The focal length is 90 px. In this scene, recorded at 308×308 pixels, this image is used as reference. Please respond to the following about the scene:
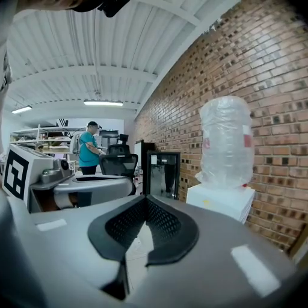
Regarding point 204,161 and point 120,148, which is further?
point 120,148

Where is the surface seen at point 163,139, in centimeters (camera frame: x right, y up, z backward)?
(16.6, 23.4, -149.1)

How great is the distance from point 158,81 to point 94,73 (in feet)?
4.378

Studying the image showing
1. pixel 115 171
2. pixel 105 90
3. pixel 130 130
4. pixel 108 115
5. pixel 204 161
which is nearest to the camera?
pixel 204 161

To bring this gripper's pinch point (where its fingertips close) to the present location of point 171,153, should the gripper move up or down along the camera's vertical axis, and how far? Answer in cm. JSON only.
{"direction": "up", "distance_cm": 5.3}

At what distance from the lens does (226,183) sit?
0.347 meters

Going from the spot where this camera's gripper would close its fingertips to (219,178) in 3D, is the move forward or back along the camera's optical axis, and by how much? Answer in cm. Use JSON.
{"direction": "forward", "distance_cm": 26.2}

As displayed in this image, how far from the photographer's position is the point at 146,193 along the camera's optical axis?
105.8cm

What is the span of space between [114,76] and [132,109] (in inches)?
64.49

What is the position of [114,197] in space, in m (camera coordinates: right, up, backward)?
(-0.051, -0.057, -0.107)

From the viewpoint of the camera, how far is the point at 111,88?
2083mm

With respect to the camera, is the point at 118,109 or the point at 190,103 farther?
the point at 118,109

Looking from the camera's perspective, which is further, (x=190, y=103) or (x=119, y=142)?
(x=119, y=142)

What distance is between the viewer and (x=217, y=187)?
0.382m

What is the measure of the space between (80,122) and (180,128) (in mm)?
4138

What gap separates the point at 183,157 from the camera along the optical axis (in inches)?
42.82

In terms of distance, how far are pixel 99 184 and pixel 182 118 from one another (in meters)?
1.164

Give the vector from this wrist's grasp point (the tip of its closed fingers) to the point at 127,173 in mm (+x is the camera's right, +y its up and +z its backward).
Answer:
(-343, -215, -1069)

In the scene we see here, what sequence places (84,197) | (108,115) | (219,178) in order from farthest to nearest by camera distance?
(108,115) > (219,178) > (84,197)

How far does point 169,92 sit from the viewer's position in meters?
1.261

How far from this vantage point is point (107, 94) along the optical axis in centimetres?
229.5

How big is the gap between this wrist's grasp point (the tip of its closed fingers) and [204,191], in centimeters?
41.8

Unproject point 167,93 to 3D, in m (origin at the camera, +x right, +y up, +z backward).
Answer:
(0.232, 0.980, -1.311)

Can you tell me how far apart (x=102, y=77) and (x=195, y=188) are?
2.759 meters

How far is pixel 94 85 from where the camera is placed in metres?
1.760

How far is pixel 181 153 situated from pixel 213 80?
2.798 ft

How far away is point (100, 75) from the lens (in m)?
1.531
